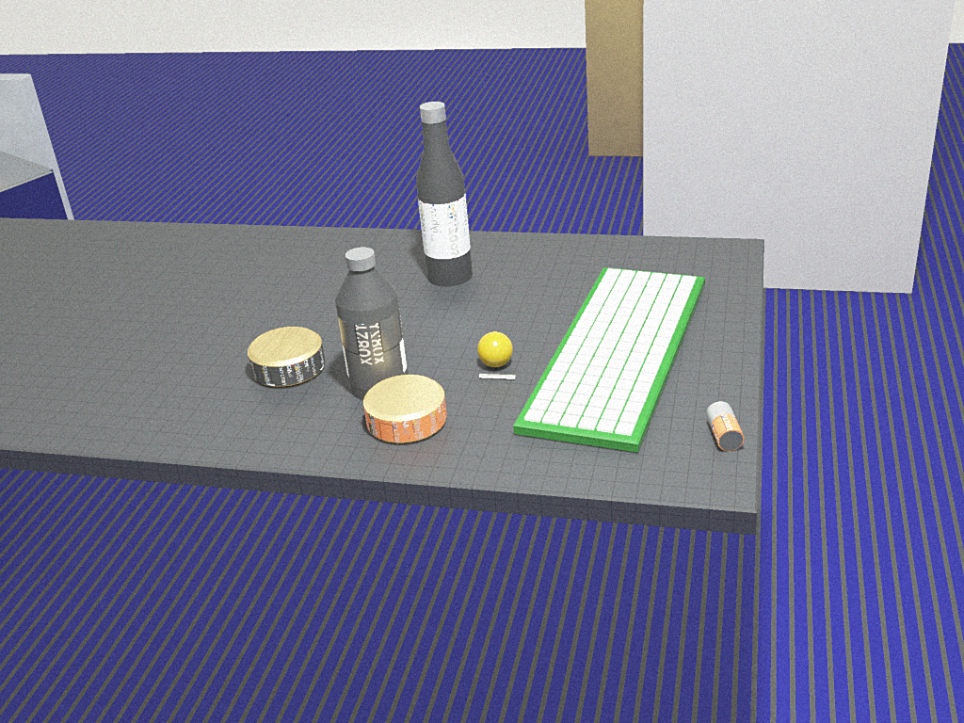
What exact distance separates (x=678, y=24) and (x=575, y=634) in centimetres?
165.9

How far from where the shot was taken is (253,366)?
4.038 ft

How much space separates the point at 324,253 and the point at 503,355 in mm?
420

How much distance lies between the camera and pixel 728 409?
1087 millimetres

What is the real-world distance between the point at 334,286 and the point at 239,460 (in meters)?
0.38

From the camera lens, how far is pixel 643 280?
1.35m

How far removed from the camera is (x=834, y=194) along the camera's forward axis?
3.05 meters

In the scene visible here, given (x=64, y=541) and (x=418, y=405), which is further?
(x=64, y=541)

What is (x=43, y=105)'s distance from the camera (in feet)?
17.67

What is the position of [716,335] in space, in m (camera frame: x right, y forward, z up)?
(0.271, 1.255, 0.030)

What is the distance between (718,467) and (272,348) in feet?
1.70

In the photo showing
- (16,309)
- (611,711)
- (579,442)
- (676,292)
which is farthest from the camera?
(611,711)

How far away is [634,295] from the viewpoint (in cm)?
131.7

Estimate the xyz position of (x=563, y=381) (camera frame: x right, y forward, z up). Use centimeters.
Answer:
(8.8, 117.2, -2.2)

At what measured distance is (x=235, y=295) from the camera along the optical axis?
1.44 m

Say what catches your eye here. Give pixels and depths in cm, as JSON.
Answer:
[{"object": "can", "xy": [286, 357], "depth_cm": 122.0}]

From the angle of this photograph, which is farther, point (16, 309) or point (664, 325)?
point (16, 309)

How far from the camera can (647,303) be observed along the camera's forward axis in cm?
129.7
